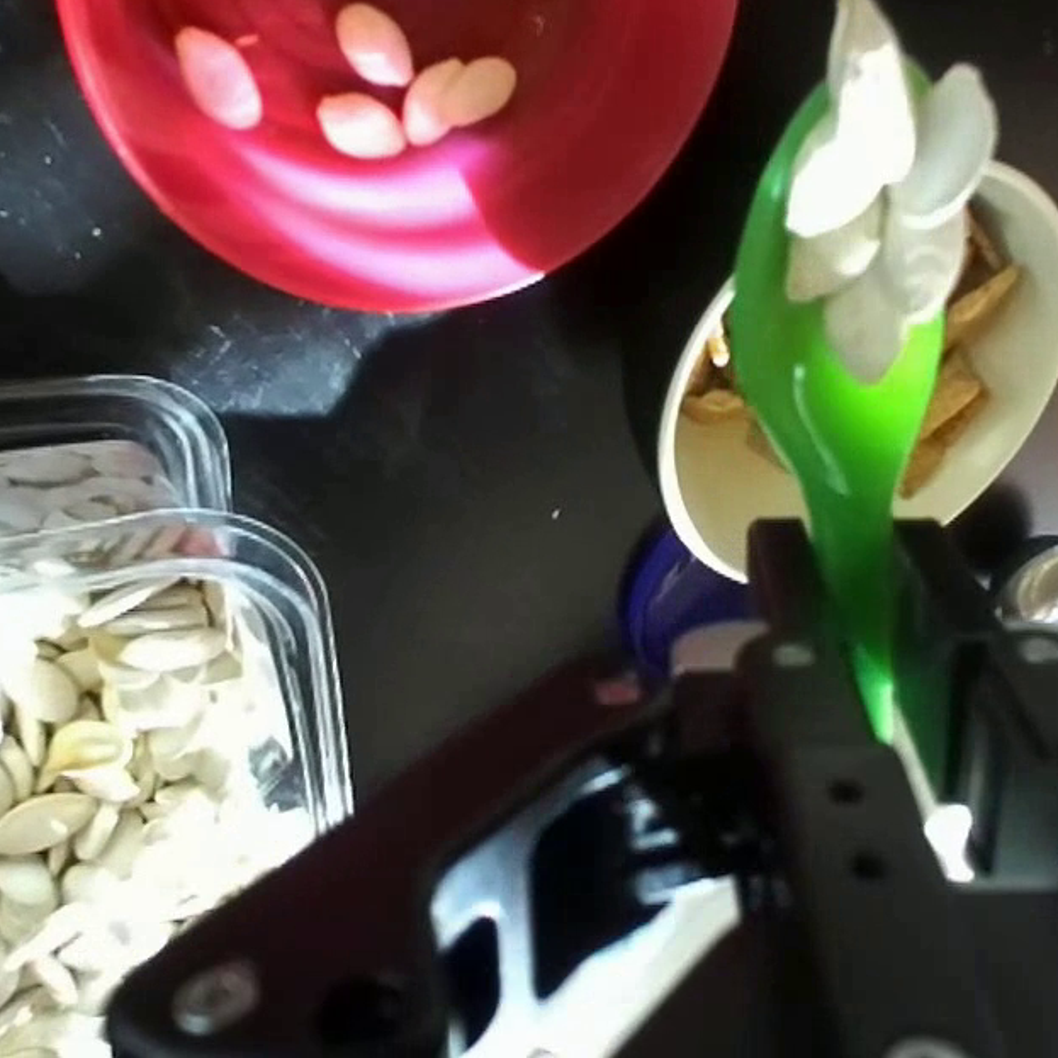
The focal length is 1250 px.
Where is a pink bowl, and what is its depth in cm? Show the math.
Position in the image: (352, 252)
Endpoints: (75, 74), (717, 74)
Apparent size = 717 - 75 = 642 px
Real size ~ 11.7 cm
Distance from the camera = focal length * real size / apparent size = 1250 * 11.7 / 642 = 22.8 cm
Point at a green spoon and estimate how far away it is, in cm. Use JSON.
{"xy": [836, 430], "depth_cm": 15.4}
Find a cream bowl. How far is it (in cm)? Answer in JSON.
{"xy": [1038, 364], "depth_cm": 31.1}
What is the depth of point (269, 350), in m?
0.289
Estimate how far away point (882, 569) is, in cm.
15.6
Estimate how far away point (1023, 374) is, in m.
0.313
